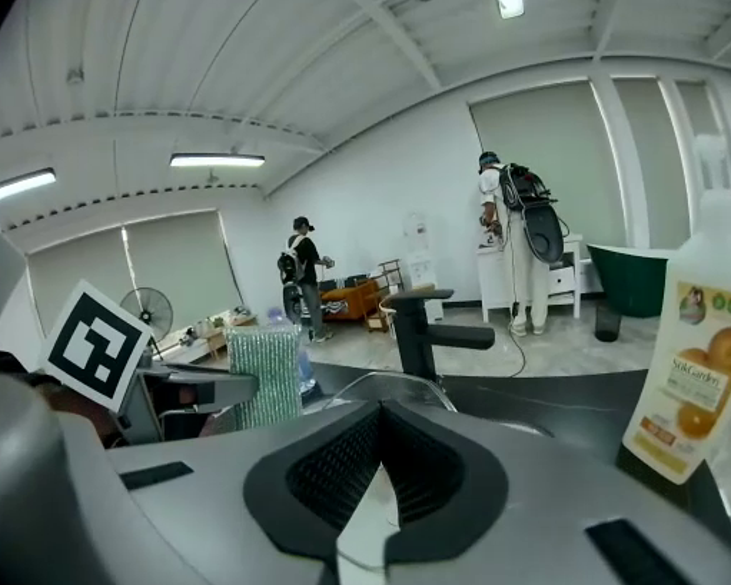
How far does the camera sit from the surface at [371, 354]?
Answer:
7.1 ft
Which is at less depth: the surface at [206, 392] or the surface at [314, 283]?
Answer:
the surface at [206, 392]
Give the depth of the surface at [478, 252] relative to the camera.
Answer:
6.4 ft
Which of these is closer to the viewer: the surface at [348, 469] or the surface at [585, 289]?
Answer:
the surface at [348, 469]
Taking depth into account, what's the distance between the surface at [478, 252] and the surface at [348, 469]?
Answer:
7.4 ft
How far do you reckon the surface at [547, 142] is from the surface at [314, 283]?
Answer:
10.7 ft
